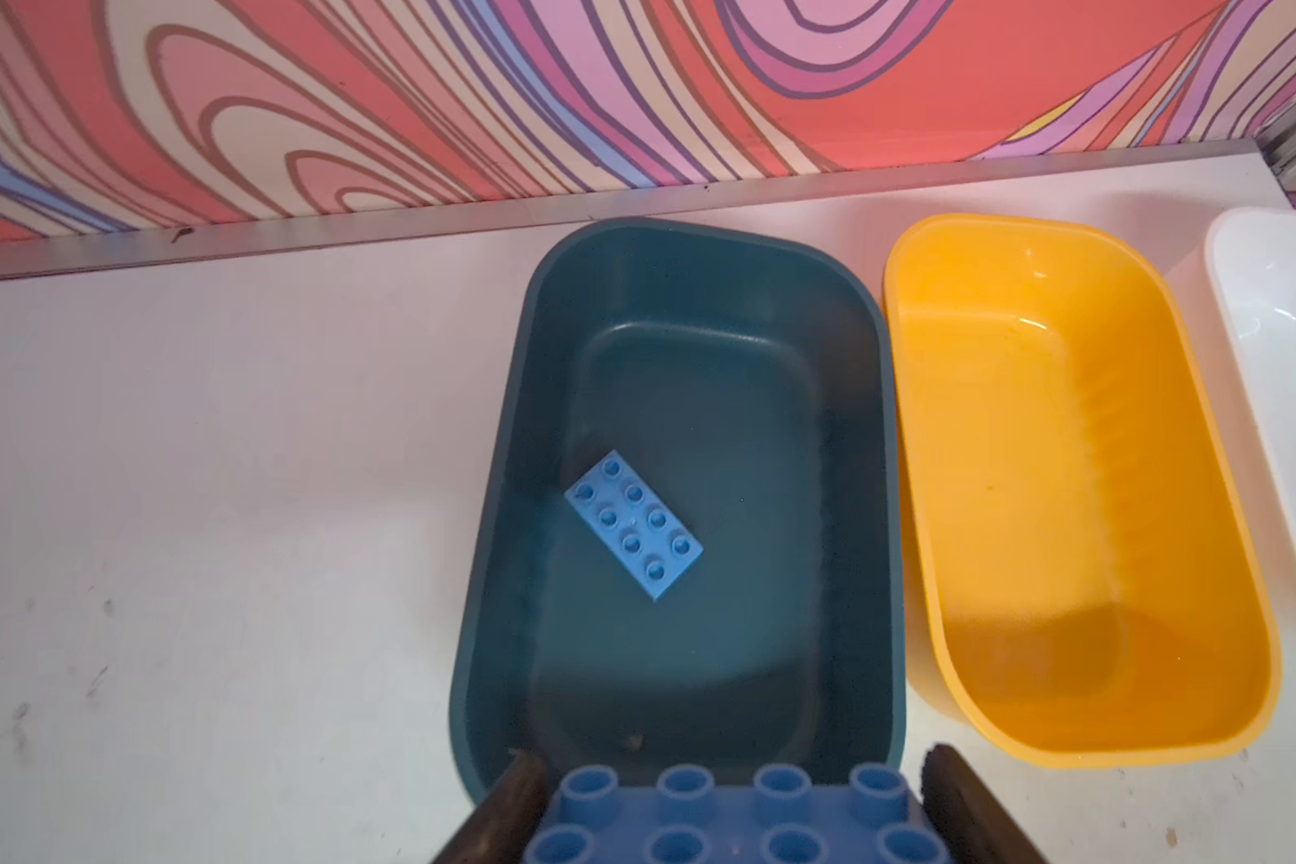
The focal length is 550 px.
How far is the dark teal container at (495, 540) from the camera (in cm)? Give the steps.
True size: about 16.5 cm
Opposite edges: (482, 512), (897, 501)
Size in pixels = sqrt((897 - 482)^2 + (512 - 501)^2) = 415 px
Depth = focal length * true size / size in pixels = 550 * 16.5 / 415 = 21.9 cm
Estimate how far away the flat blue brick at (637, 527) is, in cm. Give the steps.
True size: about 6.4 cm
Opposite edges: (587, 470), (681, 577)
Size in pixels = sqrt((681 - 587)^2 + (577 - 470)^2) = 142 px
Depth = focal length * true size / size in pixels = 550 * 6.4 / 142 = 24.8 cm
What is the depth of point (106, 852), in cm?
21.3
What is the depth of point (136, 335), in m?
0.27
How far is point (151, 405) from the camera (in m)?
0.26
